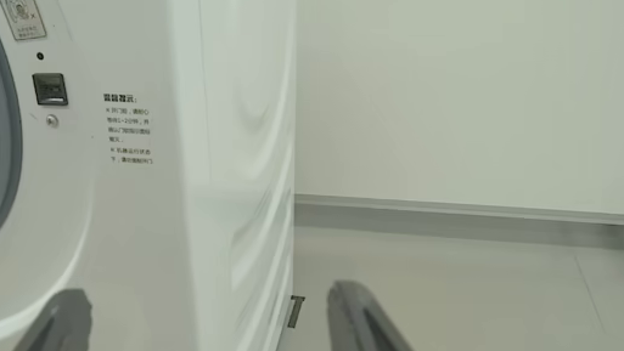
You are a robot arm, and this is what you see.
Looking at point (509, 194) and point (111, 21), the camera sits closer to point (111, 21).
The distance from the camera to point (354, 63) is 1031 mm.
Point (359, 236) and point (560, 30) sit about 464 mm from each other.
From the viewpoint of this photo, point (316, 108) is 1065 mm away.
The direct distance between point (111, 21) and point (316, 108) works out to 727 mm.
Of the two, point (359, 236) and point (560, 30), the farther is point (359, 236).
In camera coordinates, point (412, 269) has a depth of 1067 mm.
